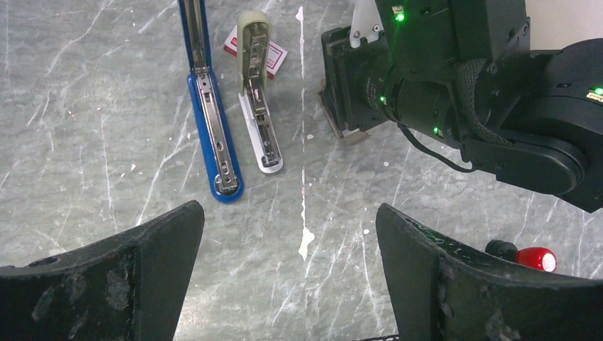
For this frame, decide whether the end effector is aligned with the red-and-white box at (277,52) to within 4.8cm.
No.
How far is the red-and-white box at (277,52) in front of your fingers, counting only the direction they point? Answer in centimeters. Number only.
26.7
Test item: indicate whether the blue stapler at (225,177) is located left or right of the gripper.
left
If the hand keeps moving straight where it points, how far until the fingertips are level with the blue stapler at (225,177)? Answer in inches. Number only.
4.8
